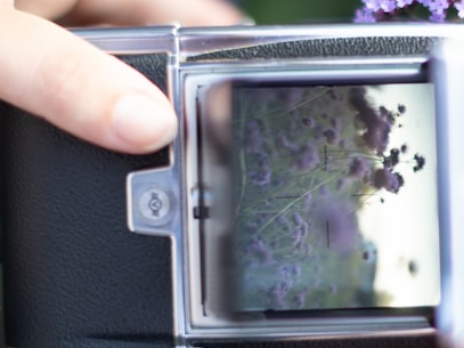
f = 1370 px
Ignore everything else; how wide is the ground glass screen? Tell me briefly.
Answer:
5.4 centimeters
